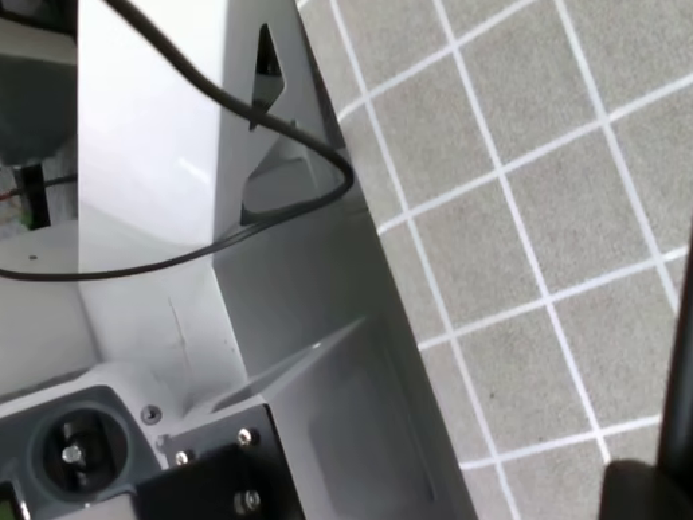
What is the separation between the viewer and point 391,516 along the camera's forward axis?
1.501ft

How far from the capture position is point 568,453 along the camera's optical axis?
0.943ft

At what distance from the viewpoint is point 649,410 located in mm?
271

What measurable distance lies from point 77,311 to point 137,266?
71 millimetres

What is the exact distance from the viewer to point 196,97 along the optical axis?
1.406 ft

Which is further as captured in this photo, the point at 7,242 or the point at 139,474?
the point at 7,242

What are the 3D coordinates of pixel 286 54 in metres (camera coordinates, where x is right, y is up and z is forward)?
(-0.031, 0.106, 0.430)

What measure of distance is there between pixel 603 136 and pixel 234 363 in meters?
0.30

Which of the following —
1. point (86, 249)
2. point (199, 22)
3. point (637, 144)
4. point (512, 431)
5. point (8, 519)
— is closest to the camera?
point (637, 144)

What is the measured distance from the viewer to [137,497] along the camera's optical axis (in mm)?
312

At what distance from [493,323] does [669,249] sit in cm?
6.7

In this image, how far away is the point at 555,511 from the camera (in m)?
0.29

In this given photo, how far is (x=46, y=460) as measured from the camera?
0.46 meters

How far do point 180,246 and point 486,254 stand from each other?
0.25 meters

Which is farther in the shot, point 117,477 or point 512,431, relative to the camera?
point 117,477

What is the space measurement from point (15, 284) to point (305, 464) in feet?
0.95

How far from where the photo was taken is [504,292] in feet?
0.98

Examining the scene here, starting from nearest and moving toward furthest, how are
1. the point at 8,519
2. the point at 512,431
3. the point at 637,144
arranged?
the point at 637,144 < the point at 512,431 < the point at 8,519

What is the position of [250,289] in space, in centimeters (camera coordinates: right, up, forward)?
(-6.2, -1.9, 52.5)

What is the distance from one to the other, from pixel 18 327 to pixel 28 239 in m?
0.07

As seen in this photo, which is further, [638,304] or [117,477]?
[117,477]

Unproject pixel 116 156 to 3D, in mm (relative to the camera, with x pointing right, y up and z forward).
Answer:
(-132, 59, 477)

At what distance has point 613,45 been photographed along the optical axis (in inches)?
10.73
